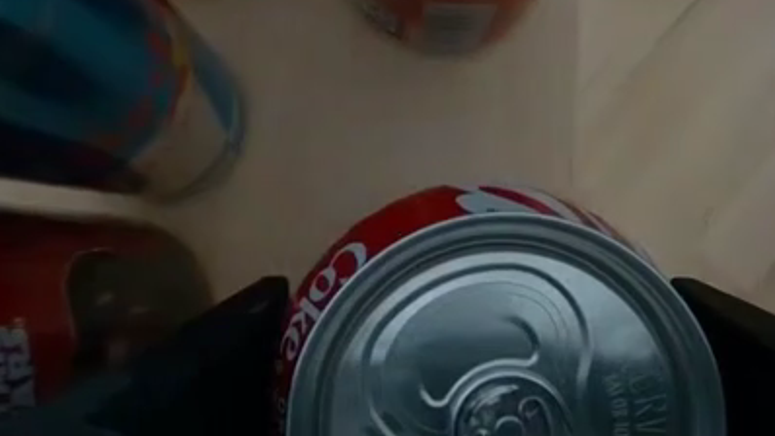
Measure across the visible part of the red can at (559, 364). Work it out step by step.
Actual size ~ 5.4 cm
Edges: (277, 364), (715, 364)
Size in pixels = 715 - 277 = 438 px
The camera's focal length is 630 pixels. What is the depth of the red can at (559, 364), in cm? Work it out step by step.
Depth = focal length * actual size / size in pixels = 630 * 5.4 / 438 = 7.8 cm
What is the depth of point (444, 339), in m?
0.074
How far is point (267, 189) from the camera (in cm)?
19.2
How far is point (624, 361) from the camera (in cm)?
7.6
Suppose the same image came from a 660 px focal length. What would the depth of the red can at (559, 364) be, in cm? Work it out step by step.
Depth = focal length * actual size / size in pixels = 660 * 5.4 / 438 = 8.1 cm
